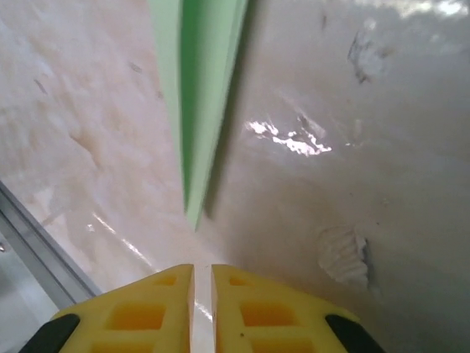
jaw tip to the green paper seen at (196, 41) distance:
2.5 inches
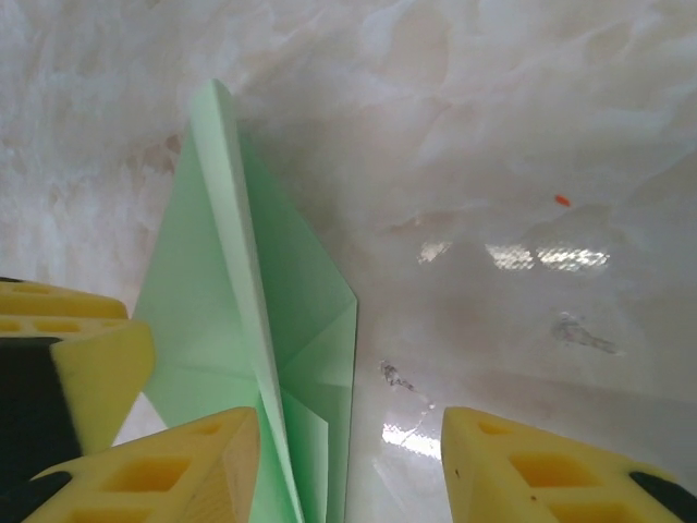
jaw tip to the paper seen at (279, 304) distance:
2.9 inches
